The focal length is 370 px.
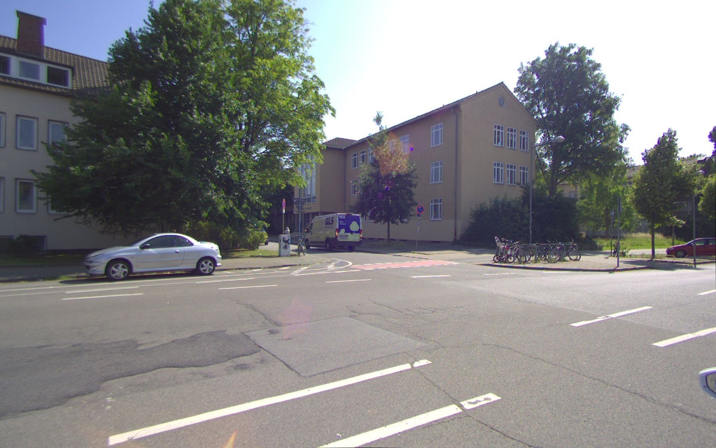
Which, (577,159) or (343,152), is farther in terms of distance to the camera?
(343,152)

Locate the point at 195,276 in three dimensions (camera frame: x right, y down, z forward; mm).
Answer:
(-4902, 1418, 10928)

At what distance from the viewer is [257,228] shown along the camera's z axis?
2273cm

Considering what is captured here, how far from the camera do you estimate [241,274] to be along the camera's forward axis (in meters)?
11.5

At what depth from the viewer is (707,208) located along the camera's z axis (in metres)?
28.8

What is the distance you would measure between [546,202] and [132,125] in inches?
1142

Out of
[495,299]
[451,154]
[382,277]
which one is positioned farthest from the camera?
[451,154]

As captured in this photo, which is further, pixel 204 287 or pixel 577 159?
pixel 577 159

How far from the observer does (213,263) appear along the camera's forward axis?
12.3 m

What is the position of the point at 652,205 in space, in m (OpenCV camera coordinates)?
(17.96, -1.24, 22.58)

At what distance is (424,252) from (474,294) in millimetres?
14121

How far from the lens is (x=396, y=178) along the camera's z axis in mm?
30797

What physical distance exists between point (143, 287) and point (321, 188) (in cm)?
4317

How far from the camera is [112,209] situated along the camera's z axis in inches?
617

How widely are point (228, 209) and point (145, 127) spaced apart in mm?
4594

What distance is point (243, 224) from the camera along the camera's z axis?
1959cm

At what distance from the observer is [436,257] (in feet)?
65.7

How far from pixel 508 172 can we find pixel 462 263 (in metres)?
24.7

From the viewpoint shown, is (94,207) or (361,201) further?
(361,201)

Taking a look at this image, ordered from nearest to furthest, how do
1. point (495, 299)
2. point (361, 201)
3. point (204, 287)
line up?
point (495, 299) → point (204, 287) → point (361, 201)

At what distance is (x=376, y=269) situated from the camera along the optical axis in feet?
42.9

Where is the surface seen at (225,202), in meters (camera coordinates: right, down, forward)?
(-5.82, -1.00, 15.79)

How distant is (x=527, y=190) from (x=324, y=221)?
17.6m
